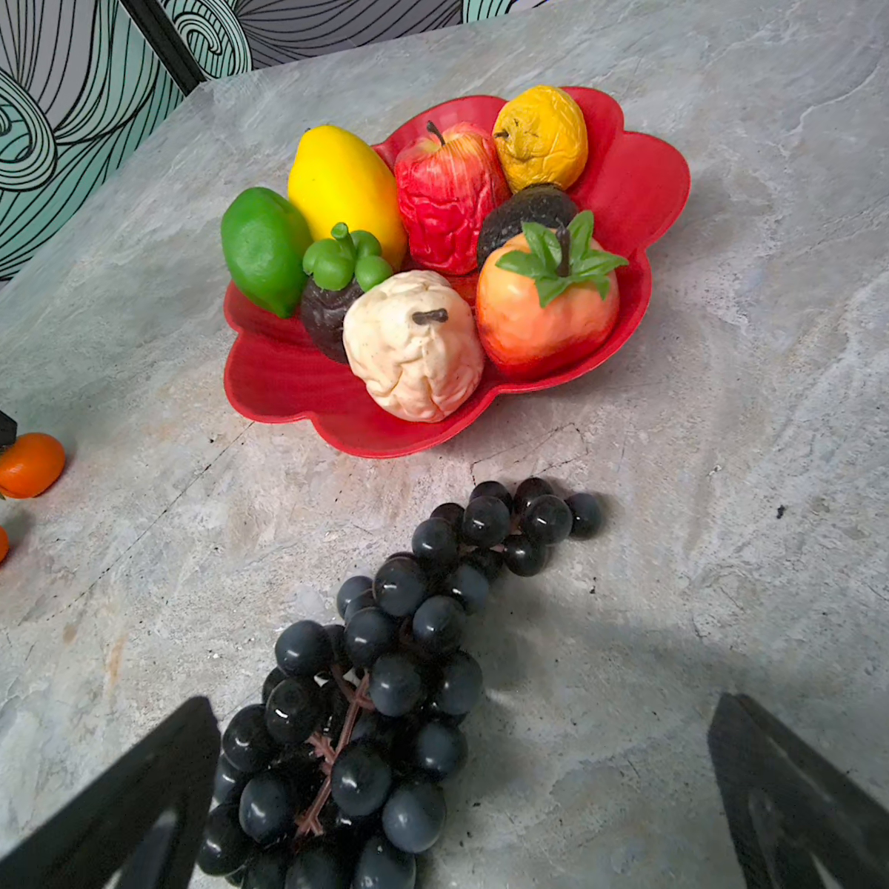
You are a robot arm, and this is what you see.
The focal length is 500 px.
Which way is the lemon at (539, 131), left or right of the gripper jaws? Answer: right
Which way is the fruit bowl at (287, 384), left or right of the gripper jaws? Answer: left
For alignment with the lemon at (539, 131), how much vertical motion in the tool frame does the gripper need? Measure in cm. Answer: up 10.4 centimetres
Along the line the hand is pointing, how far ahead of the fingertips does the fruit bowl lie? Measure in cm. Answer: ~19.6 centimetres
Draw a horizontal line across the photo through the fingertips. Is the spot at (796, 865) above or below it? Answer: below
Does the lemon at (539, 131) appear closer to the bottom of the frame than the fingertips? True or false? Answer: false
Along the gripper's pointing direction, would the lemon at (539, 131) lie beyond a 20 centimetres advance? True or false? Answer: true
